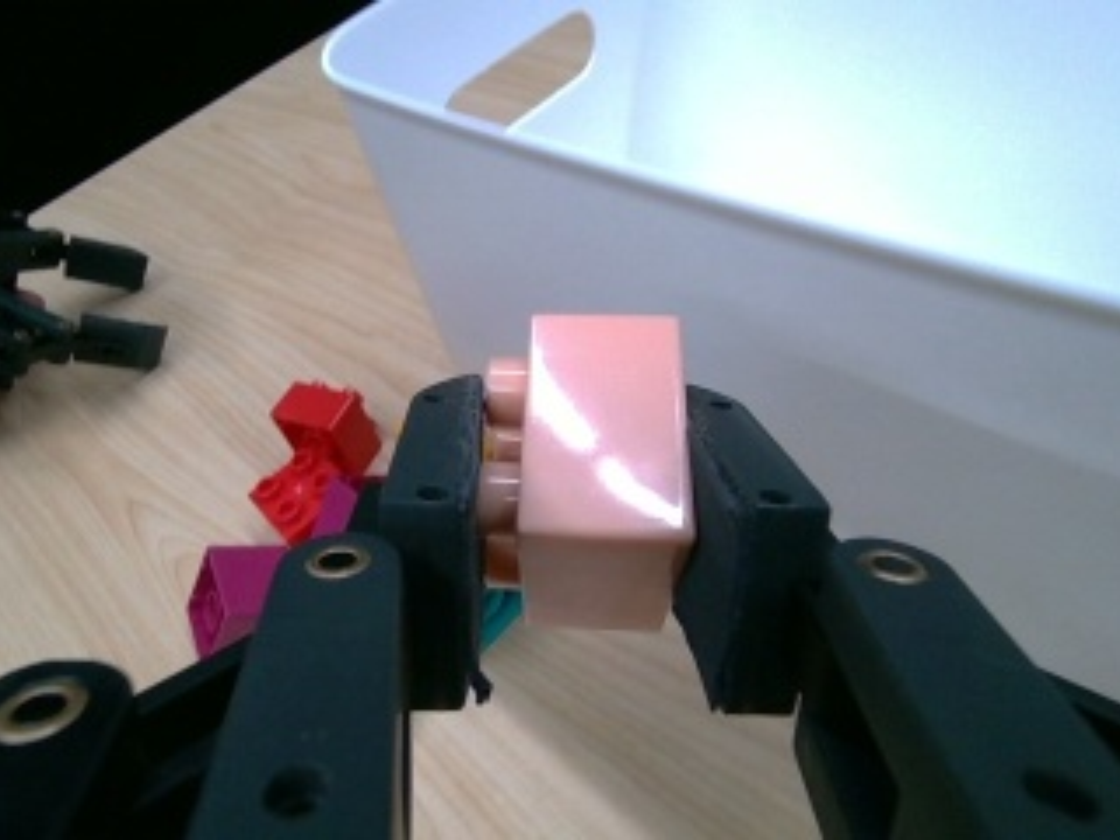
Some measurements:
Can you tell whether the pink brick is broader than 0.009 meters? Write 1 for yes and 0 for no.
1
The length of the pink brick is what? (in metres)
about 0.043 meters
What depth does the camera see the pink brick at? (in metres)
about 0.092 meters
